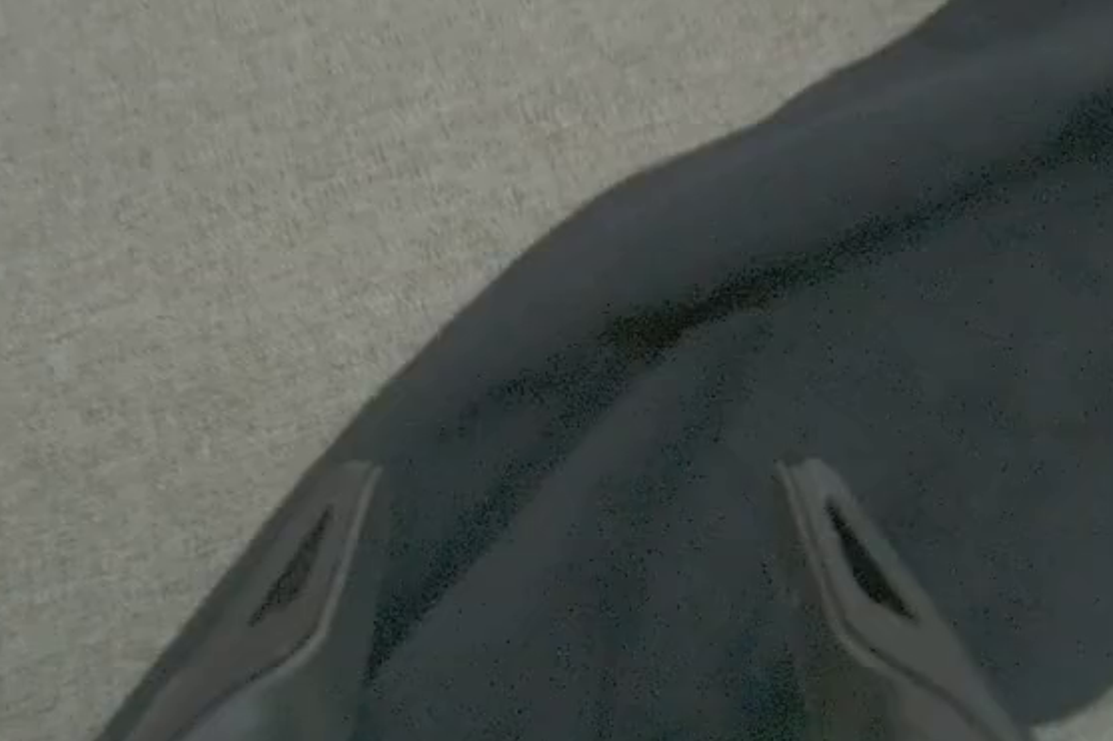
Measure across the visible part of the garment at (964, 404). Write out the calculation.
Physical span ~ 10.1 cm
Edges: (841, 72), (1076, 703)
Span in the image = sqrt((1076 - 841)**2 + (703 - 72)**2) = 673 px
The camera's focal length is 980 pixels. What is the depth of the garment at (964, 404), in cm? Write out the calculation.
Depth = focal length * physical span / span in the image = 980 * 10.1 / 673 = 14.7 cm
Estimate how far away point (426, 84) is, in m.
0.172
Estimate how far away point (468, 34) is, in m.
0.176
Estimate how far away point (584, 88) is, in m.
0.167
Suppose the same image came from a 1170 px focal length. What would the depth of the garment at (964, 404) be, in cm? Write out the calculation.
Depth = focal length * physical span / span in the image = 1170 * 10.1 / 673 = 17.6 cm
